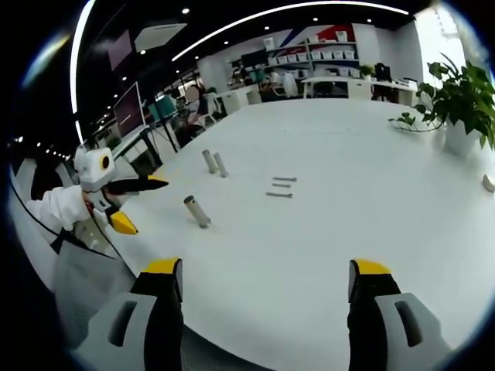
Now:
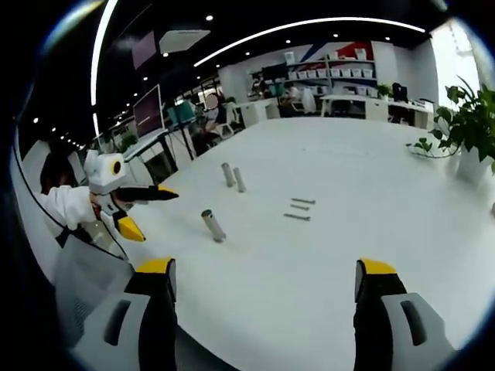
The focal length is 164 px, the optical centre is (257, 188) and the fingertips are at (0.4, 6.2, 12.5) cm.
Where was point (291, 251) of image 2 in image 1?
[275, 230]
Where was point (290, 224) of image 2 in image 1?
[272, 203]
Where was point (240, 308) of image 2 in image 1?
[230, 292]
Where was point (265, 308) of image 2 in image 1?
[254, 289]
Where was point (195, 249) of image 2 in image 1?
[182, 237]
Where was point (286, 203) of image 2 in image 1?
[268, 183]
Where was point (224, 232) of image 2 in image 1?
[208, 217]
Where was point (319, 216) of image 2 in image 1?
[301, 193]
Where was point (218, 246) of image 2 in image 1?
[204, 231]
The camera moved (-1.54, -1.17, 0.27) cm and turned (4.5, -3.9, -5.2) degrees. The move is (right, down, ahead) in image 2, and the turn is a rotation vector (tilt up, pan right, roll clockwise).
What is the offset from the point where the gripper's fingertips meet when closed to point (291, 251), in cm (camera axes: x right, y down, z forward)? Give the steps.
Same point in image 1: (275, 230)
Lens distortion: small
With the camera's turn undone = (275, 230) rotated by (-4.5, 3.9, 5.2) degrees = (282, 247)
Shift in x = 282 − 291 = -9 px, too small to triangulate
Depth by eye ≈ 23.7 cm
Right of the camera ≈ 5.3 cm
Down from the camera ≈ 9.8 cm
From the fingertips = (right, down, depth) − fingertips = (5.3, 9.8, 23.7) − (0.4, 6.2, 12.5) = (4.9, 3.6, 11.2) cm
Is that point where the fingertips would close? no
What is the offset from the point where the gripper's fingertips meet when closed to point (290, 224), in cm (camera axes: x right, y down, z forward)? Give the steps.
Same point in image 1: (272, 203)
Lens distortion: small
With the camera's turn undone = (272, 203) rotated by (-4.5, 3.9, 5.2) degrees = (282, 218)
Shift in x = 282 − 290 = -8 px, too small to triangulate
Depth by eye ≈ 28.6 cm
Right of the camera = (x − centre x) × depth / focal length = (290 − 257) × 28.6 / 164 = 5.8 cm
Down from the camera = (y − centre y) × depth / focal length = (224 − 188) × 28.6 / 164 = 6.3 cm
From the fingertips = (right, down, depth) − fingertips = (5.8, 6.3, 28.6) − (0.4, 6.2, 12.5) = (5.4, 0.1, 16.1) cm
Is that point where the fingertips would close? no
